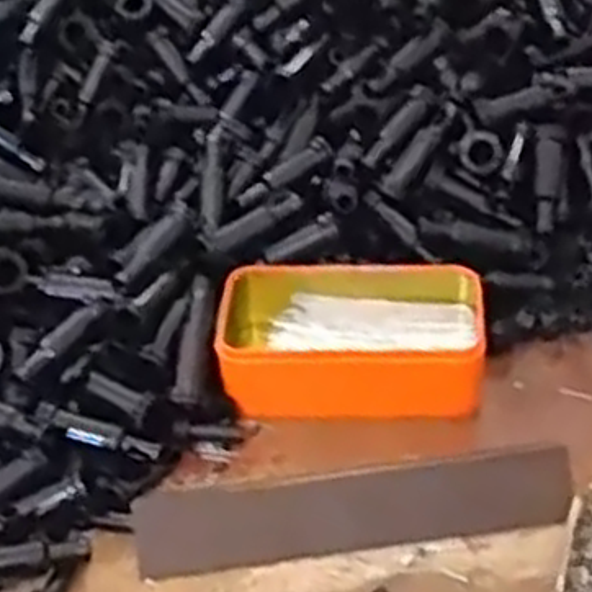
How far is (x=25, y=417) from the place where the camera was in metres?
0.580

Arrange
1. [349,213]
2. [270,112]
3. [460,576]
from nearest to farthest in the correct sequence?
[460,576], [349,213], [270,112]

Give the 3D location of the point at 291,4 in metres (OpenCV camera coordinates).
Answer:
(-0.002, -0.197, 0.786)

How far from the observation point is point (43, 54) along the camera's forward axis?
2.606 feet

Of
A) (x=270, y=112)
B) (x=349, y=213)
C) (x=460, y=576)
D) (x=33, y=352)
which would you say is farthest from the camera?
(x=270, y=112)

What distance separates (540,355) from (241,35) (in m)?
0.307

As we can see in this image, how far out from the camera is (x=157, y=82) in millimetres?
805

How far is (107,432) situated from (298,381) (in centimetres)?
10.5

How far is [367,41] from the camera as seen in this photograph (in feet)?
2.478

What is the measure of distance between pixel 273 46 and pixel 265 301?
0.203m

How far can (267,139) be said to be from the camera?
74.9 centimetres

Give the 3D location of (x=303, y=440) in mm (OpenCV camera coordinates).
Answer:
(4, 78, 618)

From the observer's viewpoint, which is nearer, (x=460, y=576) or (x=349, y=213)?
(x=460, y=576)

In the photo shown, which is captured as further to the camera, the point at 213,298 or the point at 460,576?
the point at 213,298

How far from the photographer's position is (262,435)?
0.622 meters

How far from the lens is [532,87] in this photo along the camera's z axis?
27.74 inches

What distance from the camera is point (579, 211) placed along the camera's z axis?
67.0 cm

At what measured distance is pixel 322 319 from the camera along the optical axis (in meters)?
0.662

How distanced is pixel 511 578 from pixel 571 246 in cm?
21.9

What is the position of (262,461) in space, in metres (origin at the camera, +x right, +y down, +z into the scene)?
(-0.018, 0.088, 0.608)

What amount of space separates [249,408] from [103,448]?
0.082 m

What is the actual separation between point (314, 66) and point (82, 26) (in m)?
0.177

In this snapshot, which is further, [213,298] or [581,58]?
[581,58]
